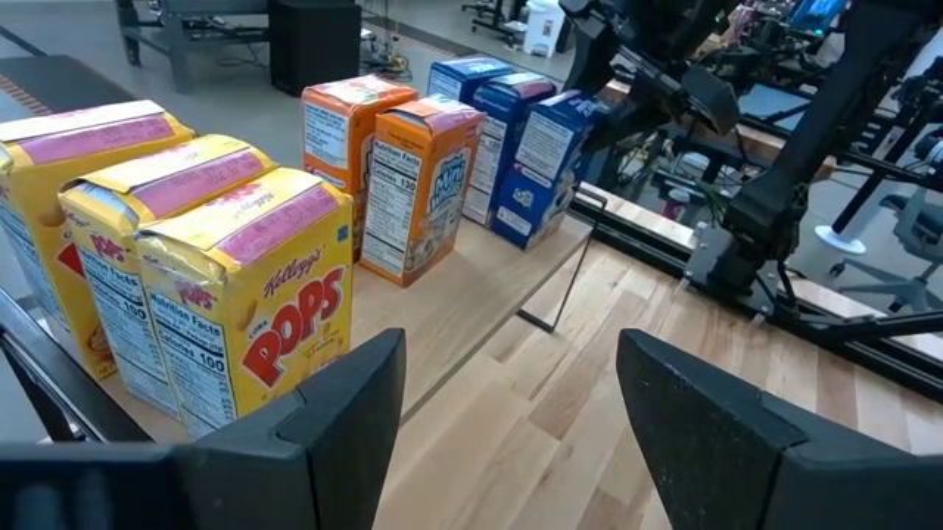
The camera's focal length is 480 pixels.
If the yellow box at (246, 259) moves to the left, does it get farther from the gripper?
Yep
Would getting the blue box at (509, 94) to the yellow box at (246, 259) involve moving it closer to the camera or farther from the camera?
Closer
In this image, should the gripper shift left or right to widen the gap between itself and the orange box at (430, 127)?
Right
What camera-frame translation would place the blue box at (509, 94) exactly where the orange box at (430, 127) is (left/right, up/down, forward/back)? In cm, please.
Left 5.3 cm / down 5.1 cm / back 8.7 cm
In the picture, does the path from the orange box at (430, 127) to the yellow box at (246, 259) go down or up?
Down
